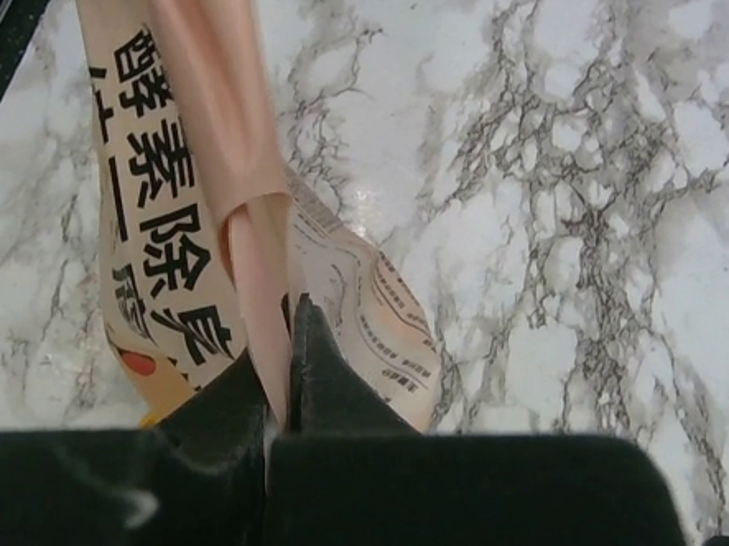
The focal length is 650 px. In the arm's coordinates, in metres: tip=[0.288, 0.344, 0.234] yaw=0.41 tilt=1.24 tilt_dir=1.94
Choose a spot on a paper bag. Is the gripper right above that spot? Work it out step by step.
Paper bag: pixel (181, 283)
Spot straight below the gripper: (261, 414)
Offset right in the image ≈ -0.029 m
Offset up in the image ≈ 0.015 m
Image right, in the arm's axes = (cos(yaw), sin(yaw)) = (cos(0.41), sin(0.41)) = (0.917, 0.399)
Image up, in the arm's axes = (-sin(yaw), cos(yaw)) = (-0.399, 0.917)
Move = offset right × image right + offset up × image up = -0.029 × (0.917, 0.399) + 0.015 × (-0.399, 0.917) = (-0.033, 0.002) m
Goal = tip + move = (0.288, 0.344) + (-0.033, 0.002) = (0.255, 0.346) m
Length of the move = √((-0.033)² + 0.002²) = 0.033 m
Lined up (within 0.02 m)? 0.033 ≥ 0.02, so no
